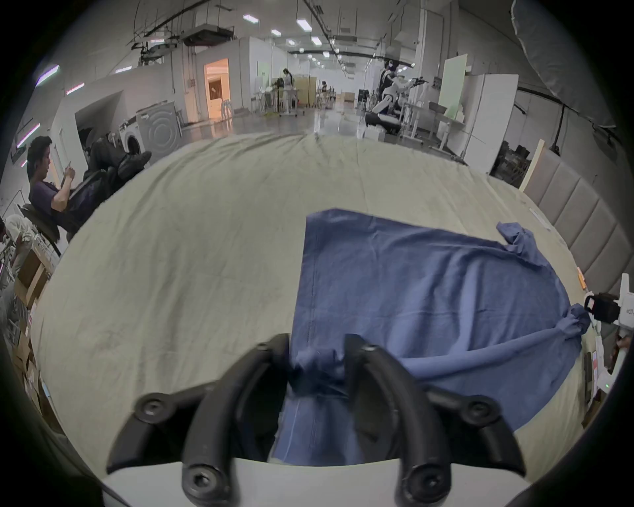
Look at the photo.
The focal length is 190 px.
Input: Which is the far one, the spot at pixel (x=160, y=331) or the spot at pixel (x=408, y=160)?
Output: the spot at pixel (x=408, y=160)
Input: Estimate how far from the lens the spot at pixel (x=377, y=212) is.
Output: 31.3 cm
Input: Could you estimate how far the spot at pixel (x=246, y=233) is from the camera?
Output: 26.6 cm
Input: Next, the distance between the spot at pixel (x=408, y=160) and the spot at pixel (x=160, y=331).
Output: 74.6 cm
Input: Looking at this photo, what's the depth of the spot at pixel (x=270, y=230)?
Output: 27.2 cm
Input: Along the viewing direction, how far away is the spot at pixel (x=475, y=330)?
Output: 16.5 cm
